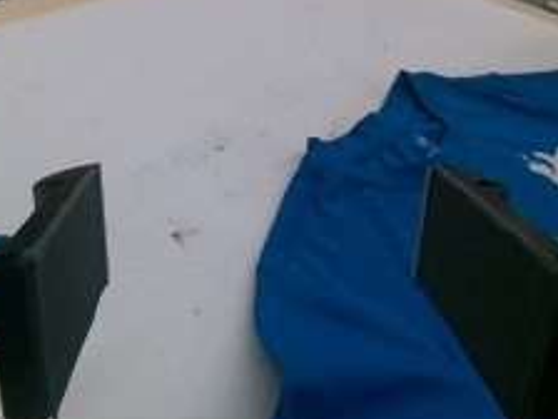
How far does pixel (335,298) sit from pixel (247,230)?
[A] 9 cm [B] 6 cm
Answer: B
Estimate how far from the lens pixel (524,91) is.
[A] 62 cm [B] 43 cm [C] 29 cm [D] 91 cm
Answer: B
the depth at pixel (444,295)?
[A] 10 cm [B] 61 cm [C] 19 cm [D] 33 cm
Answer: A
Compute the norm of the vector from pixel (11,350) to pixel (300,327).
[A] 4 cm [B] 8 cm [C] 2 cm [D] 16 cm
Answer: D
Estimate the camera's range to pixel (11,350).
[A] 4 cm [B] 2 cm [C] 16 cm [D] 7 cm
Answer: D
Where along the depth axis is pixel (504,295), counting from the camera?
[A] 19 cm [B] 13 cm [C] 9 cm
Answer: C
